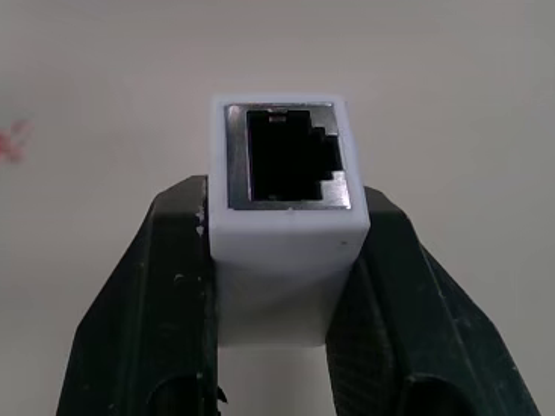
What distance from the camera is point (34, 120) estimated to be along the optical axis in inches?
5.03

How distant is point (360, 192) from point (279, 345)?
0.027 metres

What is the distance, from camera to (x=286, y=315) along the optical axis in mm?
82

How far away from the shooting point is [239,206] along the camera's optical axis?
0.071m

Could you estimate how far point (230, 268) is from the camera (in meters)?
0.075

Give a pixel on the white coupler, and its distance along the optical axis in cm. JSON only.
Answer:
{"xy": [291, 194], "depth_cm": 7.4}

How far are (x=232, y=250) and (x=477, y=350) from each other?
0.028 metres

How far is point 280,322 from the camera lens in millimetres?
83

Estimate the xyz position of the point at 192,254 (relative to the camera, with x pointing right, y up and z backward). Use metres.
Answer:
(-0.010, -0.005, -0.070)

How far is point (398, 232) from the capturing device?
75mm

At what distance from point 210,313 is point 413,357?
0.021 m

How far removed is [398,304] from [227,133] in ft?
0.095

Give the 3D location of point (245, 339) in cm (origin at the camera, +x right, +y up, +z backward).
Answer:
(-0.5, -1.8, -8.5)

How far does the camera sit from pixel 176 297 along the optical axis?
65mm

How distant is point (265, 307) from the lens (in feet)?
0.264
